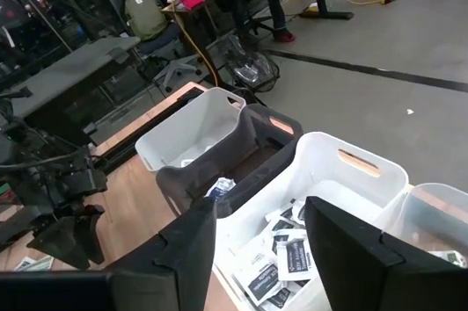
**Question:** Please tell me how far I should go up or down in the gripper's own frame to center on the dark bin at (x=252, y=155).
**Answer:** down by 4.4 inches

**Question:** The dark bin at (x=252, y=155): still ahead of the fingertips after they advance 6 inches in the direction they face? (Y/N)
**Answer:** Y

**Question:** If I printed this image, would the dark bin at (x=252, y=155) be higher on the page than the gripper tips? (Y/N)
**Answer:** Y

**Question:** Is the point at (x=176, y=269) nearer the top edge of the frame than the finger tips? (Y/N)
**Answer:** N

